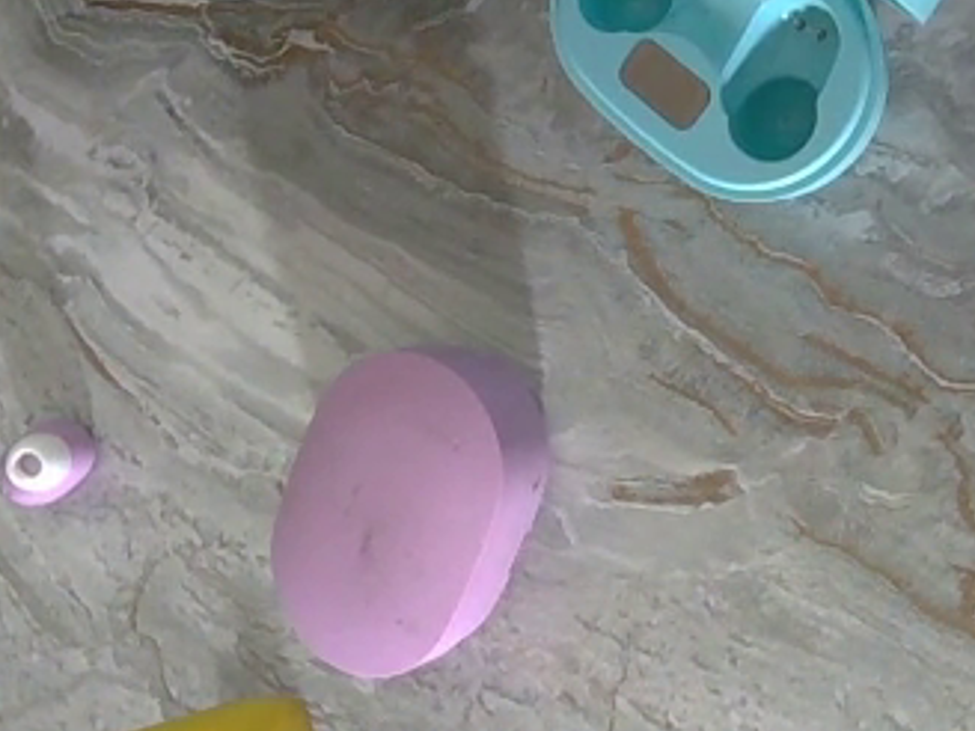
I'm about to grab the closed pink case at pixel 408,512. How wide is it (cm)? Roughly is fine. About 4 cm across.
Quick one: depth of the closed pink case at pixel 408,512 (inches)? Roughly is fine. 8 in or so.
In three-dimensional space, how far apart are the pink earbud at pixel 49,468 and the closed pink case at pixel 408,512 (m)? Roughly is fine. Roughly 0.09 m.
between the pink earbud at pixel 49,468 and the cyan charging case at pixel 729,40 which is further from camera It would be the pink earbud.
